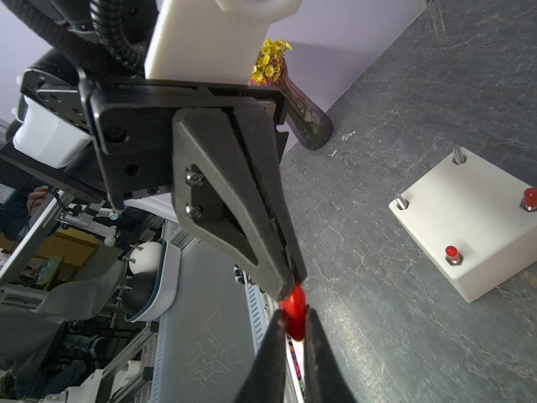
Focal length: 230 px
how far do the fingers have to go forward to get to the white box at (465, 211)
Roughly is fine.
6 inches
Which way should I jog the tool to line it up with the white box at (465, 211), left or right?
Right
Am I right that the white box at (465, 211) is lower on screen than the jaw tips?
No
